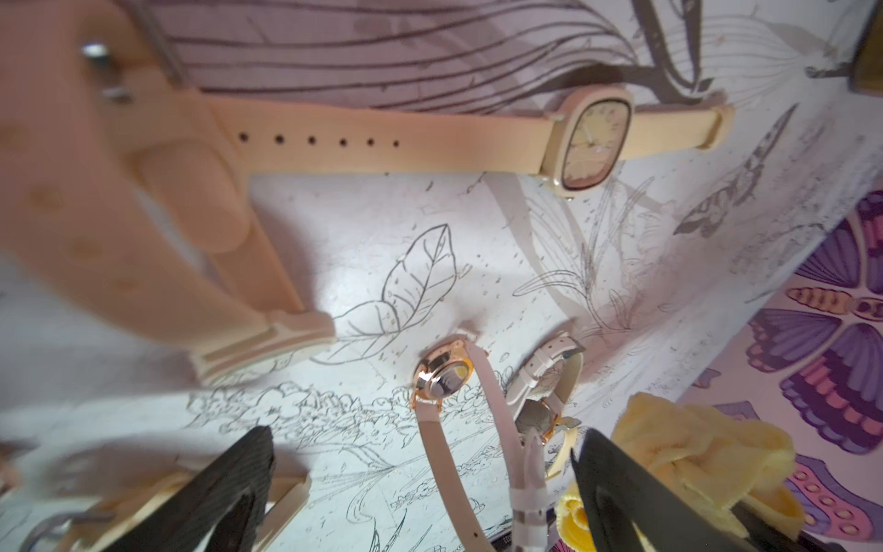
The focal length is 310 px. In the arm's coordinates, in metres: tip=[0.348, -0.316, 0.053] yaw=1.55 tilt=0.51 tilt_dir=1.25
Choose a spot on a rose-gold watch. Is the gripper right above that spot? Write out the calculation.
Rose-gold watch: at (441, 377)
Where the gripper would land: (382, 355)
Gap right in the picture ≈ 0.022 m
Gap up in the picture ≈ -0.018 m
Picture right, in the arm's axes = (cos(yaw), sin(yaw)) = (cos(1.55), sin(1.55)) = (0.021, 1.000)
Picture up, in the arm's axes = (-sin(yaw), cos(yaw)) = (-1.000, 0.021)
Move = gap right × picture right + gap up × picture up = 0.022 × (0.021, 1.000) + (-0.018) × (-1.000, 0.021) = (0.018, 0.022) m
New position = tip + move = (0.348, -0.316) + (0.018, 0.022) = (0.366, -0.294) m
Length of the move = √(0.018² + 0.022²) = 0.028 m
Lined up (within 0.02 m)? 0.028 ≥ 0.02, so no
